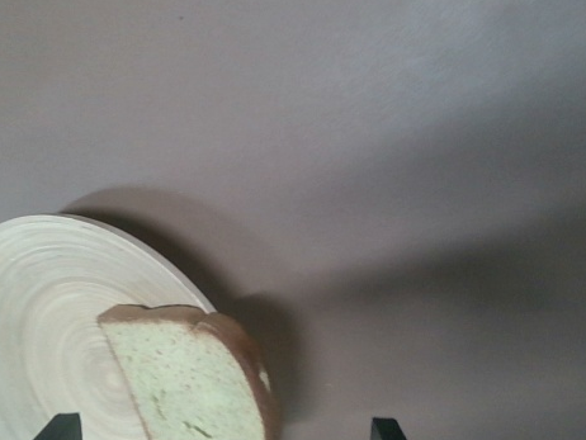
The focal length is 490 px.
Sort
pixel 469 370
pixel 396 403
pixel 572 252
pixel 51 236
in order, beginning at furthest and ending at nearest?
pixel 51 236 → pixel 396 403 → pixel 469 370 → pixel 572 252

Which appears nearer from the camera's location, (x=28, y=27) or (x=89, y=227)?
(x=89, y=227)

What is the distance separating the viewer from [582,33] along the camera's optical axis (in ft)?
0.81

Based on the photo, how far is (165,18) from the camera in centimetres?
31.5

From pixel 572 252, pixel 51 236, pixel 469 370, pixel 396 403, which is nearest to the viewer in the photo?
pixel 572 252

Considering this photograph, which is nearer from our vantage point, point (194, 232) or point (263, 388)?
point (263, 388)

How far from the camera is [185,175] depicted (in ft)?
1.11

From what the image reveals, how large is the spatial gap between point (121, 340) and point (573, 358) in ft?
0.95

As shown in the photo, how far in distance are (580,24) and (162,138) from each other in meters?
0.25

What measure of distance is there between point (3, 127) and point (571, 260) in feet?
1.34

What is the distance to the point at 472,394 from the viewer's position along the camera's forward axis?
30.4cm

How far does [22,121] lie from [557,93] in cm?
36.4

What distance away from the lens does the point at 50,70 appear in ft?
1.17

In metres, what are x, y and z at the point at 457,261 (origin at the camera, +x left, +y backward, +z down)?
(-0.095, -0.289, 0.025)

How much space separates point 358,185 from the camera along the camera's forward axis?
29.8 cm

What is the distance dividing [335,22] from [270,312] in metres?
0.19

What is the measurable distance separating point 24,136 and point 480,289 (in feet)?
1.15

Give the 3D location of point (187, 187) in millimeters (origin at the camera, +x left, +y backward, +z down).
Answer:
(74, -339, -23)

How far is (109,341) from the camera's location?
35.6 centimetres

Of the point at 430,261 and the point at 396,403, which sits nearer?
the point at 430,261

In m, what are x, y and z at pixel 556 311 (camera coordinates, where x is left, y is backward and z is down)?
(-0.145, -0.277, 0.051)

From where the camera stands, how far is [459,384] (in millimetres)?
305

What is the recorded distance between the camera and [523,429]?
29.8 cm
